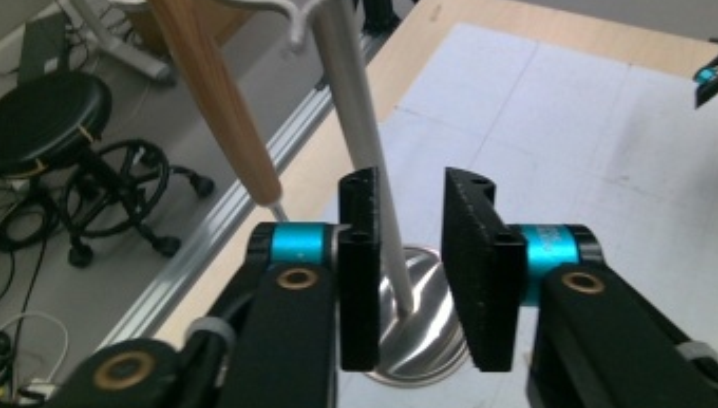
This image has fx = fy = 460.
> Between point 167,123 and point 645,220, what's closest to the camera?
point 645,220
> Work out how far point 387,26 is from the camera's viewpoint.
1.63 m
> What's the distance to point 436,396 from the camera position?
0.43 m
